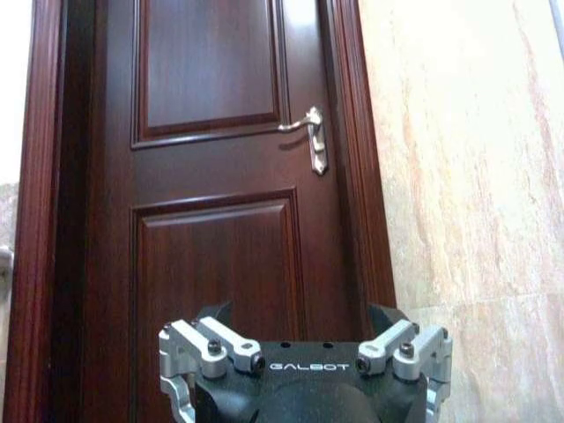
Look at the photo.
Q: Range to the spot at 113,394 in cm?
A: 67.0 centimetres
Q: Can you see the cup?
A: no
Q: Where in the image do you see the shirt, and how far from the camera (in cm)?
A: shirt not visible
